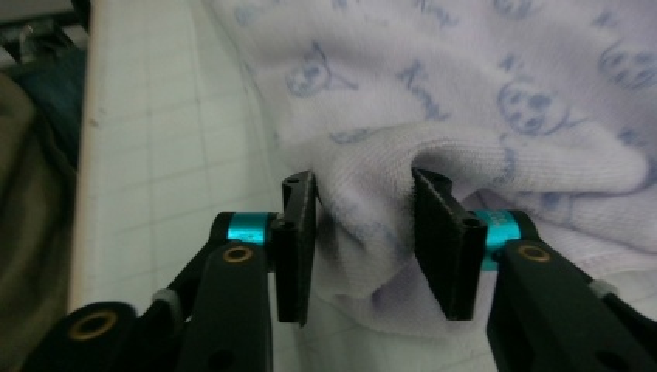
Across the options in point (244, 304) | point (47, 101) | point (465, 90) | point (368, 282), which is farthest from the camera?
point (47, 101)

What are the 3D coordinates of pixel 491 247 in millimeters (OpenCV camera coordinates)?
(37, 14, 75)

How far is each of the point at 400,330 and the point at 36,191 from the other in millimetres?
244

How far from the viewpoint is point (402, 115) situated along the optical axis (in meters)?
0.129

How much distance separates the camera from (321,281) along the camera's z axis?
0.312ft

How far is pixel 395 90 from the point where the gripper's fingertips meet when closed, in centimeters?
5.7

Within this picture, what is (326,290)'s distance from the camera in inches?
3.71

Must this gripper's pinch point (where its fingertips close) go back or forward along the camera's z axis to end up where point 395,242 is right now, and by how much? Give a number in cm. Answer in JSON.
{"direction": "back", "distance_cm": 2.1}

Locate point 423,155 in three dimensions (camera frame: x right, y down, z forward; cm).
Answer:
(2.8, -0.9, 9.8)

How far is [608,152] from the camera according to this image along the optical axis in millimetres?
105

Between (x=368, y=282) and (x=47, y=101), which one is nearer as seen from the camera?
(x=368, y=282)

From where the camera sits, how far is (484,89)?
0.132 meters

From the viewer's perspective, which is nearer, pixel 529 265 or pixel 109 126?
pixel 529 265

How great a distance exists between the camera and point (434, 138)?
9.8cm

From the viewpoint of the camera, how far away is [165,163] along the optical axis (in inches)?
5.52

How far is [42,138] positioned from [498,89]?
0.298 metres

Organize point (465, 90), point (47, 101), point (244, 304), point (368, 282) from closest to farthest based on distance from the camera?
point (244, 304), point (368, 282), point (465, 90), point (47, 101)

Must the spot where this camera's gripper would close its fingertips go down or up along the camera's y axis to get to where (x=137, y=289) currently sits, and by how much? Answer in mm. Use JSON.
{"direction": "down", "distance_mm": 27}

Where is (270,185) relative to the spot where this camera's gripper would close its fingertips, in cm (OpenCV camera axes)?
(-3.1, -0.9, 1.9)

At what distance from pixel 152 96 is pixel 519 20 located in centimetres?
17.9

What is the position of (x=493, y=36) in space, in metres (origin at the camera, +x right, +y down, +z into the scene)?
(0.079, -0.071, 0.159)

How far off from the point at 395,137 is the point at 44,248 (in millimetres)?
232

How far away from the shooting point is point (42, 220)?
213 mm

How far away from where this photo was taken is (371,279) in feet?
0.294

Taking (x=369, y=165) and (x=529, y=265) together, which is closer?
(x=529, y=265)

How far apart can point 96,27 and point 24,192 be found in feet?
0.380
